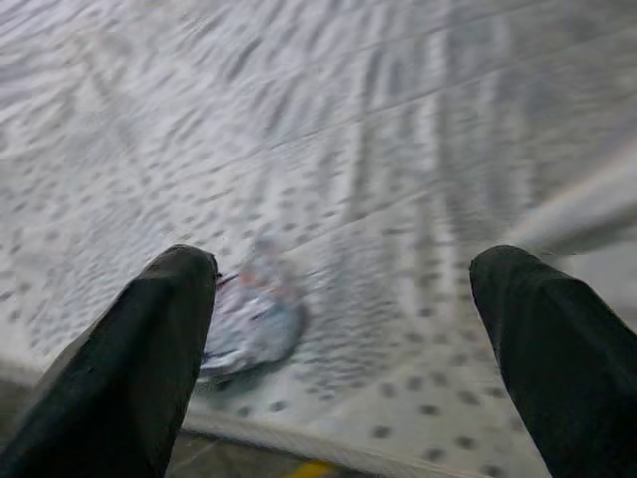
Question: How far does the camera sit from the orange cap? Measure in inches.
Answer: no orange cap in view

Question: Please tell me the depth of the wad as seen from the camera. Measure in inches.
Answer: ~8.6 inches

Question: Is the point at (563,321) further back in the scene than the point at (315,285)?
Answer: no

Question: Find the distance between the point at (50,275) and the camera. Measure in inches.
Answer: ~10.3 inches

